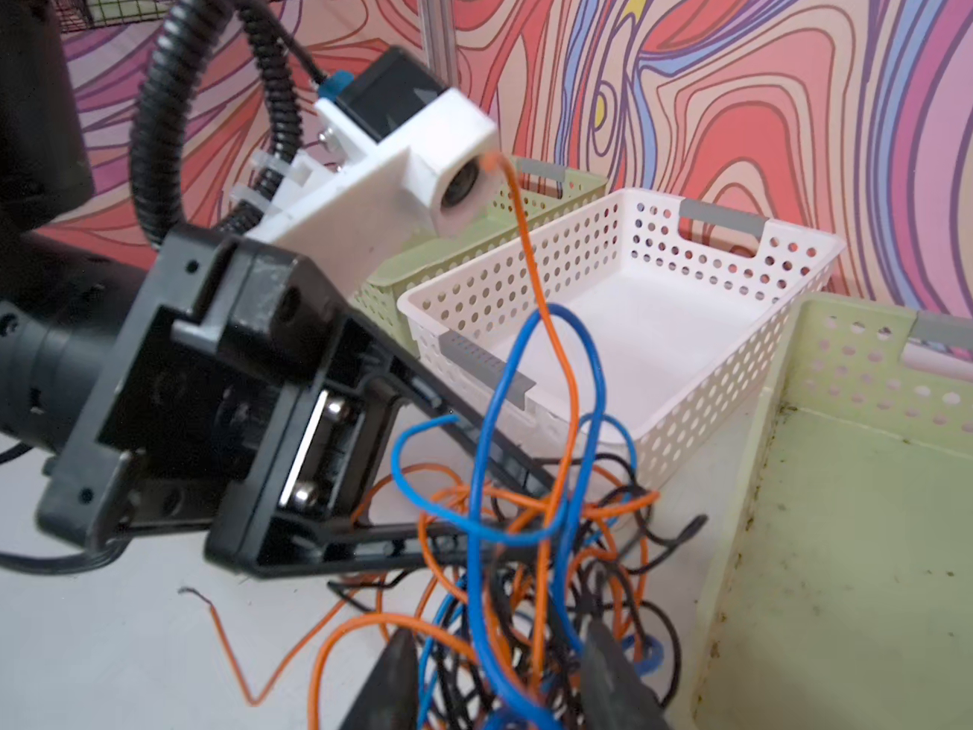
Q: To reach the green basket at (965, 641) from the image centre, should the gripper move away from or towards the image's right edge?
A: towards
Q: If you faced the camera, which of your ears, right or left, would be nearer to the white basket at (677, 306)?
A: left
